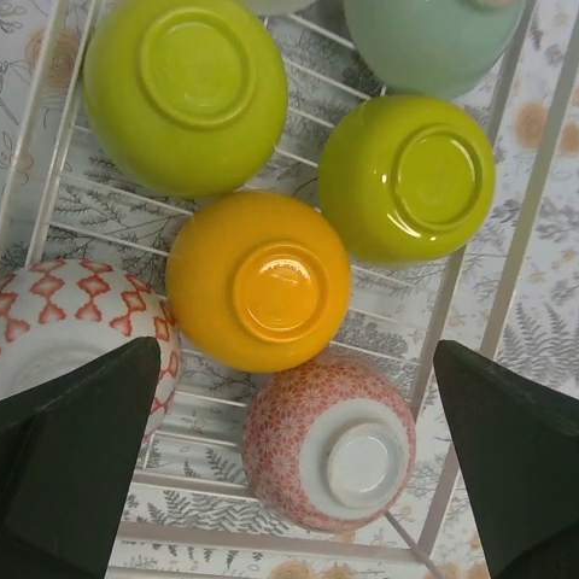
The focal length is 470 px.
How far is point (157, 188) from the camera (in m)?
0.261
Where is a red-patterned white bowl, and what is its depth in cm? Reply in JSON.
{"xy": [329, 427], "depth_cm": 25.8}
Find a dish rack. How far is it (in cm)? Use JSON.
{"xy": [62, 229], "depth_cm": 29.7}
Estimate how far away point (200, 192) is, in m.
0.260
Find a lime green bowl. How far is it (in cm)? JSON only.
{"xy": [185, 89], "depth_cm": 21.3}
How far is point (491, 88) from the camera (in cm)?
37.8
